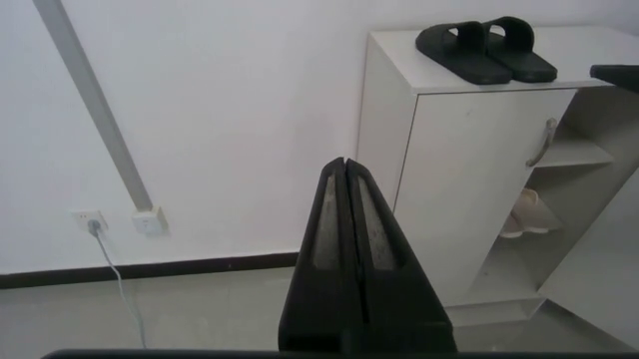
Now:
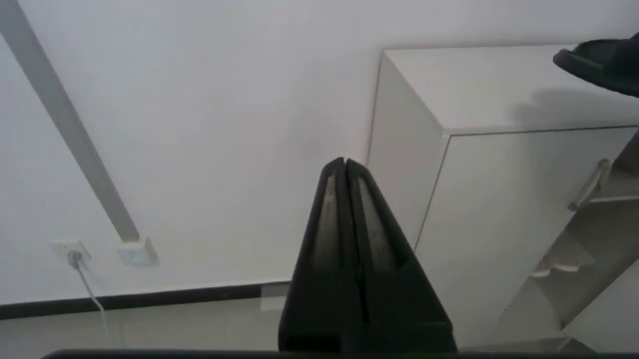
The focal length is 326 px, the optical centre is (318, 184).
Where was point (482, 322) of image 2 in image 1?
[463, 281]
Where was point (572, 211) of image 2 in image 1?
[530, 168]
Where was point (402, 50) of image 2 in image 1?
[386, 33]
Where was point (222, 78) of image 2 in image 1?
[229, 58]
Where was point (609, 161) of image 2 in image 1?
[556, 120]
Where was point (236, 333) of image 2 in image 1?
[240, 299]
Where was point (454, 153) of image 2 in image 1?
[423, 109]
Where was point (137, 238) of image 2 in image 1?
[150, 208]
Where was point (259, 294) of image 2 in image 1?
[261, 266]
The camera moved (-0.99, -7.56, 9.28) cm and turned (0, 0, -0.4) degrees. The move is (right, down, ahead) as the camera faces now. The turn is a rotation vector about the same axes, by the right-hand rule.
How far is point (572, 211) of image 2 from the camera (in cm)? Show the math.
Same point in image 1: (530, 168)
Lens distortion: small
Corrected for the turn = (530, 168) rotated by (0, 0, 0.4) degrees = (530, 169)
Shift in x = 530 - 572 = -42 px
Pixels from centre = 530 - 318 = 212 px
Depth = (focal length * move right - pixels from centre * move ahead) / shift = (326 * (-0.99) - 212 * 9.28) / (-42) = (-322.74 - 1967.36) / (-42) = -2290.1 / (-42) = 54.5 cm
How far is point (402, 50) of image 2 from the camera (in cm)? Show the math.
Same point in image 1: (386, 33)
Lens distortion: small
Corrected for the turn = (386, 33) rotated by (0, 0, 0.4) degrees = (387, 33)
Shift in y = 33 - 50 = -17 px
Pixels from centre = 33 - 184 = -151 px
Depth = (focal length * move down - pixels from centre * move ahead) / shift = (326 * (-7.56) - (-151) * 9.28) / (-17) = (-2464.56 - (-1401.28)) / (-17) = -1063.28 / (-17) = 62.5 cm
